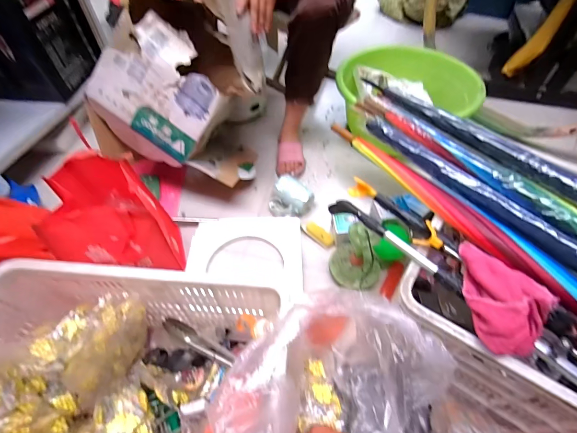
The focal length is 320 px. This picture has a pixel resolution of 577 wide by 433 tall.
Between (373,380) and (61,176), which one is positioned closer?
(373,380)

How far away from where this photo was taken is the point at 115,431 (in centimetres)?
53.0

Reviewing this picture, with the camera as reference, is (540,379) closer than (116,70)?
Yes

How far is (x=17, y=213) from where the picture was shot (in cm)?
82.1

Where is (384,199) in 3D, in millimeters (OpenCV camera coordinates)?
(186, -34, 617)

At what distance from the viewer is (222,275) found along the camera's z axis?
83.1 cm

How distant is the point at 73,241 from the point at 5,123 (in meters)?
0.732

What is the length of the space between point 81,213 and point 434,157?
0.726m

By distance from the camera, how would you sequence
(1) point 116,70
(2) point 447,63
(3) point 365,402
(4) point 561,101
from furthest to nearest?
(4) point 561,101 → (2) point 447,63 → (1) point 116,70 → (3) point 365,402

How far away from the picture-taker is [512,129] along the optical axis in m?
1.128

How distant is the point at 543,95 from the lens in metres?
1.180

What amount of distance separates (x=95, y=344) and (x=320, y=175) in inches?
30.25

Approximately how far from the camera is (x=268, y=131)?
1234 millimetres

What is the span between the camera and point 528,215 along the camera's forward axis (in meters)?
0.568

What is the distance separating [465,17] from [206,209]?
5.373ft

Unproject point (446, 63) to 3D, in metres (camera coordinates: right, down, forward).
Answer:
(0.519, -0.503, 1.039)

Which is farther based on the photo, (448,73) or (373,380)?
(448,73)

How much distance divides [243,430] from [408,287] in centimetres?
33.7

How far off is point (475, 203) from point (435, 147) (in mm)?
145

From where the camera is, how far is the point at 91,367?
22.22 inches

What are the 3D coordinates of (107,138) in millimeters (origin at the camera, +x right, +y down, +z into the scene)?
(-512, -222, 896)

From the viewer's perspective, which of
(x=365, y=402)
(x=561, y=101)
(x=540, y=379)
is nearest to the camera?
(x=540, y=379)

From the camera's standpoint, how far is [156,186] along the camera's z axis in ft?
3.443
